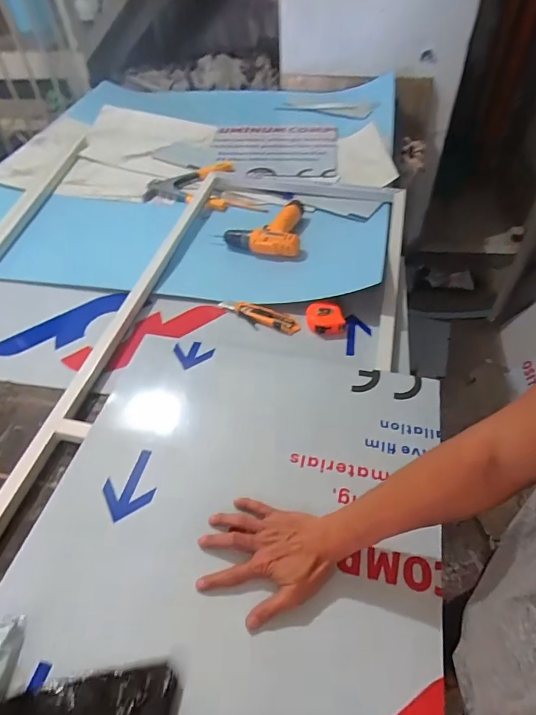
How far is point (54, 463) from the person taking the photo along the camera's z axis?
27.88 inches

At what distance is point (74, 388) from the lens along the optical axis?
79.3 cm

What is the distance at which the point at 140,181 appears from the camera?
1.48m

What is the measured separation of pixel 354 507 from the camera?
0.51m

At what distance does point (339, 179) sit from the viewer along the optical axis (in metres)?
1.22

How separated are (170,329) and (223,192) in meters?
0.56

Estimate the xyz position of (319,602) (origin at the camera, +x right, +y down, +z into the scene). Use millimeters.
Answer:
(64, 305, 526)

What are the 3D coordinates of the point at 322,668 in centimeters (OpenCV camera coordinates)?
(6.3, 35.9, 48.9)

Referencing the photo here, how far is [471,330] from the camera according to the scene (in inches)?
75.74

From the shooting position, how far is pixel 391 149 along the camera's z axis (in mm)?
1338

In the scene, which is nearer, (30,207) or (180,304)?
(180,304)

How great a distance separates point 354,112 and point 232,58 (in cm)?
100.9

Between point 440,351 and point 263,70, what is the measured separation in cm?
141.8

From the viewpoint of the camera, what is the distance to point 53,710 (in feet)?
1.49

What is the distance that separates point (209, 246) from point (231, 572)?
795 mm

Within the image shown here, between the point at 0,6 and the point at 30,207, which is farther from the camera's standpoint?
the point at 0,6

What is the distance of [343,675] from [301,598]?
0.09 meters

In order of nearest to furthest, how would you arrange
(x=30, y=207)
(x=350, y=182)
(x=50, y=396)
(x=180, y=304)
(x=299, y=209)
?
(x=50, y=396)
(x=180, y=304)
(x=299, y=209)
(x=350, y=182)
(x=30, y=207)

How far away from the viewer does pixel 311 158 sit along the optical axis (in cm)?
132.7

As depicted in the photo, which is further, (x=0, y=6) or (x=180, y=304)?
(x=0, y=6)

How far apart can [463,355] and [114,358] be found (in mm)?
1508

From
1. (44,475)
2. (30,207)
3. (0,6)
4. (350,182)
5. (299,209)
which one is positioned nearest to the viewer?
(44,475)

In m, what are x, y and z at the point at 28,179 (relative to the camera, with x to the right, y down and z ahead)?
(-0.798, -0.593, 1.414)
